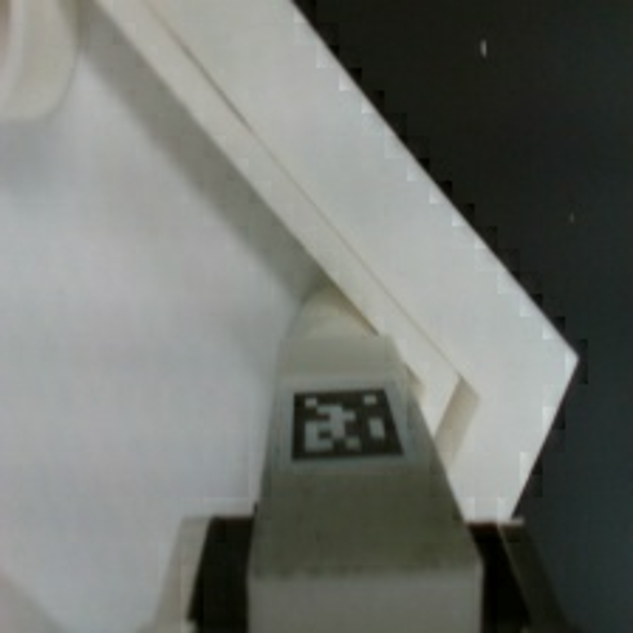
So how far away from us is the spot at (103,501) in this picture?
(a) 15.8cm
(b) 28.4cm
a
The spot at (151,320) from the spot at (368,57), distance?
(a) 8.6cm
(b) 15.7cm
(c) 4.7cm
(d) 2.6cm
a
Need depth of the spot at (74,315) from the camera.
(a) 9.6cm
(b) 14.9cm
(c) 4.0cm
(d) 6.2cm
b
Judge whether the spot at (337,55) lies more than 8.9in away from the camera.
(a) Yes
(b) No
b
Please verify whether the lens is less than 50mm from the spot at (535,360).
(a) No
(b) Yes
a
